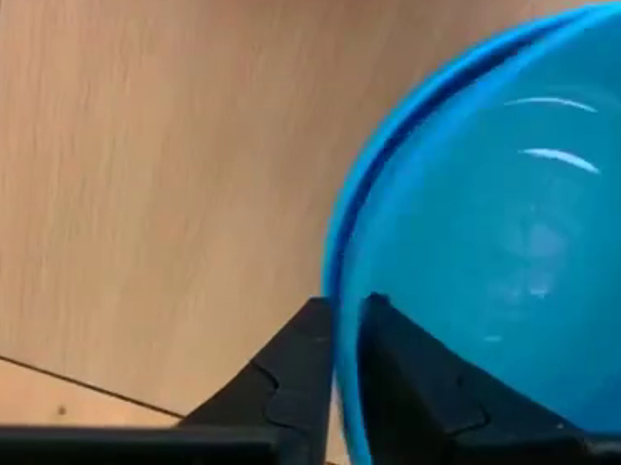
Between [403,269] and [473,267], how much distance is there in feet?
0.061

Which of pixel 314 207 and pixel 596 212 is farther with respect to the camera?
pixel 314 207

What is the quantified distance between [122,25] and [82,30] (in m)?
0.016

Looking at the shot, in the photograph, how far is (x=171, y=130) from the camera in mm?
209

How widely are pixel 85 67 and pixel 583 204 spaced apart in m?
0.177

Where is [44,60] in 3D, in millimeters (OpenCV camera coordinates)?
(-102, -66, 202)

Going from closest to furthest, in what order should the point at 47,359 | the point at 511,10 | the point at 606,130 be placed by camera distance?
1. the point at 606,130
2. the point at 511,10
3. the point at 47,359

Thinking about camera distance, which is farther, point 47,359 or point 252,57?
point 47,359

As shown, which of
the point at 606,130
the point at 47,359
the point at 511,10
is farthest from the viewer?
the point at 47,359

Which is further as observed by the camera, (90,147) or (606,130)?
(90,147)

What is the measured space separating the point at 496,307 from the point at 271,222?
0.103 meters

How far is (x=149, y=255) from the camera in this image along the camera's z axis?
0.726 feet

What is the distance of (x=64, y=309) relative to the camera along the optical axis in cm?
22.8

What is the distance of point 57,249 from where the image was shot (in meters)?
0.222

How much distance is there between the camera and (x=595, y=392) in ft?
0.473

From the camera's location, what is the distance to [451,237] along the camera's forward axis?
13.4cm

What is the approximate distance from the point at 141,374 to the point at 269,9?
161 millimetres

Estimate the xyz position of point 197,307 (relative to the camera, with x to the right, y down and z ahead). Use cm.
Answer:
(-4.7, 3.1, 22.6)

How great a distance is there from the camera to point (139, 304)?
227 mm

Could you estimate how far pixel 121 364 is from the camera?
234mm

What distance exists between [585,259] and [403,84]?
0.313 ft

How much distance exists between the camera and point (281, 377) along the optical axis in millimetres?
70

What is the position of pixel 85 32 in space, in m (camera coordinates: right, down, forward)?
(-0.085, -0.076, 0.200)
